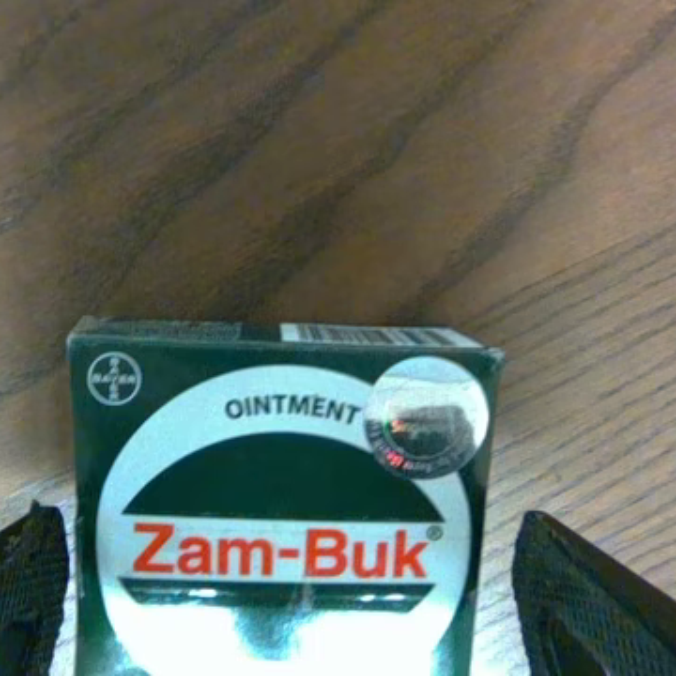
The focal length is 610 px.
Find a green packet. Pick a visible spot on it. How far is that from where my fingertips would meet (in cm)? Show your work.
Where the fingertips would meet: at (288, 559), depth ≈ 9.5 cm
Green packet: at (284, 442), depth ≈ 8.8 cm
Ahead = object depth - fingertip depth = 8.8 - 9.5 = -0.7 cm
Right of the fingertips ≈ -0.1 cm
Down from the fingertips ≈ -1.9 cm
Distance = √(ahead² + right² + down²) = √((-0.7)² + (-0.1)² + (-1.9)²) = 2.0 cm
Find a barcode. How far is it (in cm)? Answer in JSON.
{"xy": [291, 337], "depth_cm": 9.3}
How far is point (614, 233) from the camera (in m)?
0.111
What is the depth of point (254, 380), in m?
0.087
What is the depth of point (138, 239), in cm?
10.9
